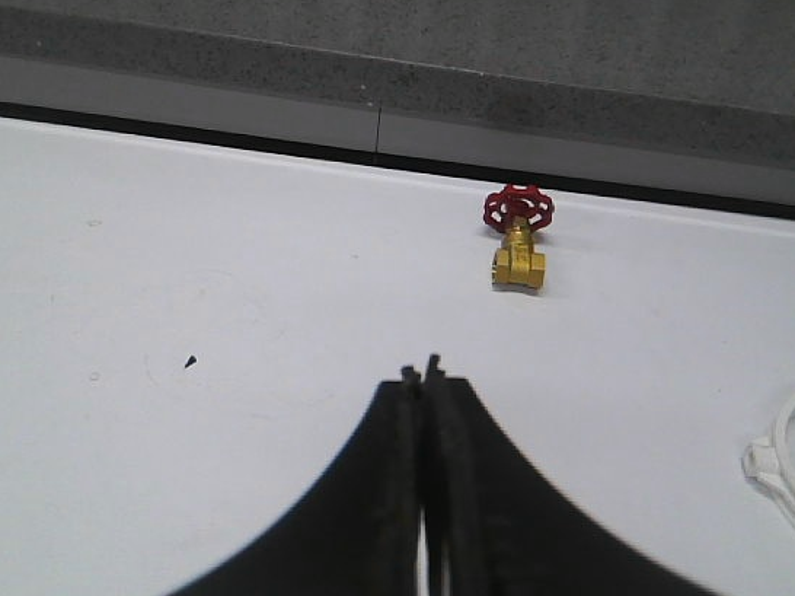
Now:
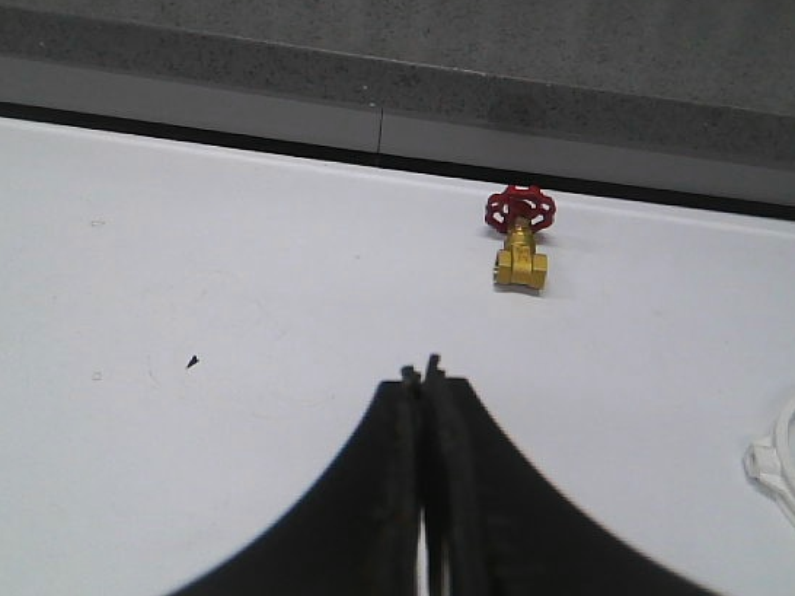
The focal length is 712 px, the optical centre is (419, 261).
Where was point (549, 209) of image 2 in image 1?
[547, 208]
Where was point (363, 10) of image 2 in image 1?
[361, 10]
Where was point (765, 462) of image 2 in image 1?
[763, 462]
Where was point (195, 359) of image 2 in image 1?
[193, 359]
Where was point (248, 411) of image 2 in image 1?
[245, 411]
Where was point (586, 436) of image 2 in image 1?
[584, 435]
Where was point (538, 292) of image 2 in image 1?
[536, 291]
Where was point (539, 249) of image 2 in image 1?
[537, 249]
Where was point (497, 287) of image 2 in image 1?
[495, 287]
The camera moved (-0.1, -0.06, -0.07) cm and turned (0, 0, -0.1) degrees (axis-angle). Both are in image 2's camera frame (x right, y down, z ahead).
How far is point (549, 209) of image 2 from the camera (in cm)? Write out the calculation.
Match in image 1: (547, 208)
Lens distortion: small
Corrected for the turn = (547, 208) rotated by (0, 0, 0.1) degrees = (547, 208)
Shift in x = 547 - 549 = -2 px, too small to triangulate
Estimated depth ~ 52.9 cm
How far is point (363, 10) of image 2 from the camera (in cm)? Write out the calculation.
Match in image 1: (361, 10)
Lens distortion: small
Corrected for the turn = (361, 10) rotated by (0, 0, 0.1) degrees = (361, 10)
Shift in x = 361 - 363 = -2 px, too small to triangulate
Estimated depth ~ 60.0 cm
